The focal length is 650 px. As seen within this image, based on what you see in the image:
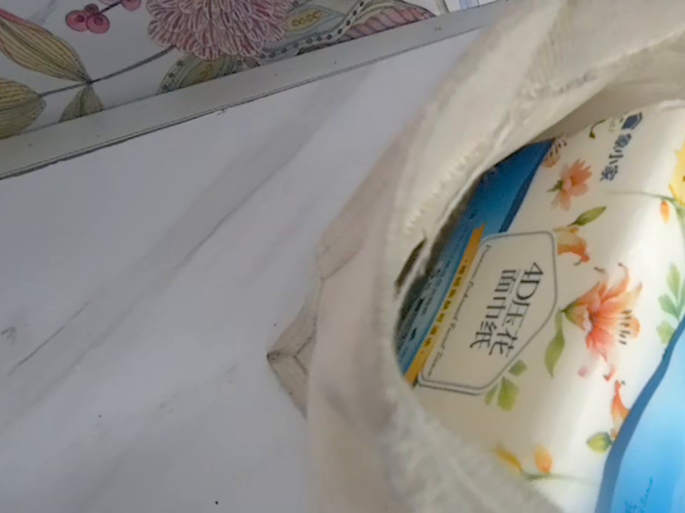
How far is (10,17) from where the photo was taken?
38.8 centimetres

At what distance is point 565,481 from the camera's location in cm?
11.5

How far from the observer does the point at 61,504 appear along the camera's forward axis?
0.341 metres

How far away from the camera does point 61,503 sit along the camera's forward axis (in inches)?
13.43

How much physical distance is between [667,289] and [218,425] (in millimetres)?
267

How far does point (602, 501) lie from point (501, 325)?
0.145 ft

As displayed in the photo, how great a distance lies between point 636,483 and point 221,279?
0.294 metres

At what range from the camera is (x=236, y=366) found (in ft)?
1.212

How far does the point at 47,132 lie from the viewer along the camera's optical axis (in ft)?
1.418

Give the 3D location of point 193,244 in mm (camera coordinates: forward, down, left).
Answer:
(398, -6, 73)

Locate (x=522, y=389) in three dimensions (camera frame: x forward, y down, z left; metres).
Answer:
(0.131, 0.026, -0.037)

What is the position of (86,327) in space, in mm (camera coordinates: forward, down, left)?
(376, 33, 114)

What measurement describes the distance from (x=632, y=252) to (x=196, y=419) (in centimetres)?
26.9

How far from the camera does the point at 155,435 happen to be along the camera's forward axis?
0.354 meters

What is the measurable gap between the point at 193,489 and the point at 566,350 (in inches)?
10.03

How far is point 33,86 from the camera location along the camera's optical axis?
0.423 m

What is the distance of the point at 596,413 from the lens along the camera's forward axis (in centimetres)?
12.2
